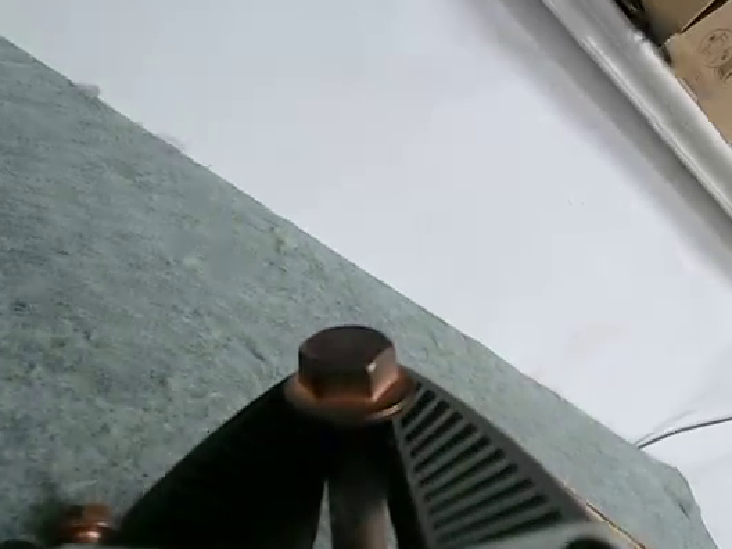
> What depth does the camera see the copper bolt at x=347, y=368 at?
4 inches
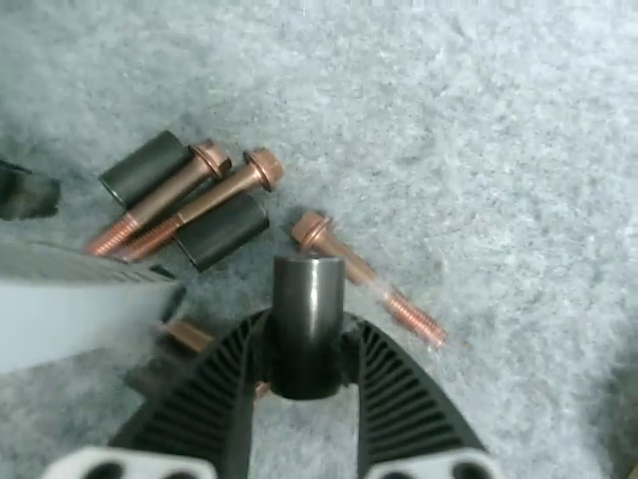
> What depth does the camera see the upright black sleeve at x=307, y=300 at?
5 inches
